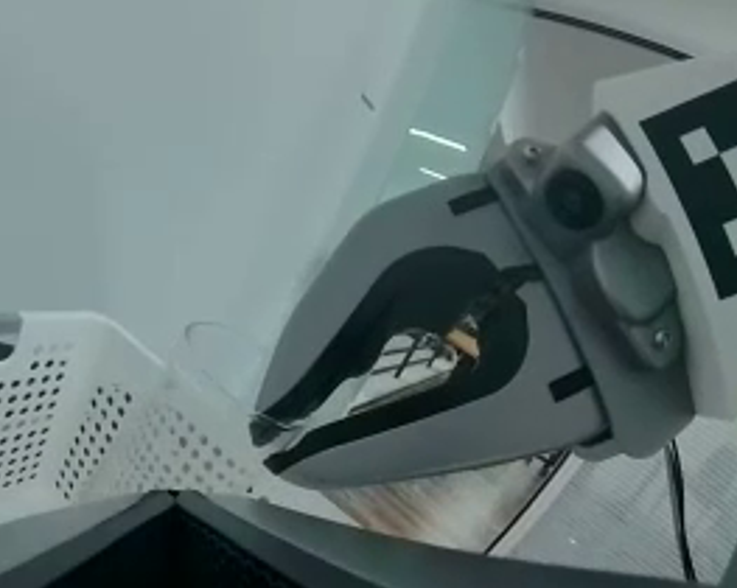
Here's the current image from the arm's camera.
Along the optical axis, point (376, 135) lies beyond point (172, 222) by 487 mm.
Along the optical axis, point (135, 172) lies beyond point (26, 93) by 211 mm.
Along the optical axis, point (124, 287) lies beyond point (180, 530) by 585 mm.
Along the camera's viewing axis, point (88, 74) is 445 mm out.
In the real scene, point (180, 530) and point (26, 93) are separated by 570 mm, point to point.
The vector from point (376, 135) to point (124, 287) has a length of 823 mm.
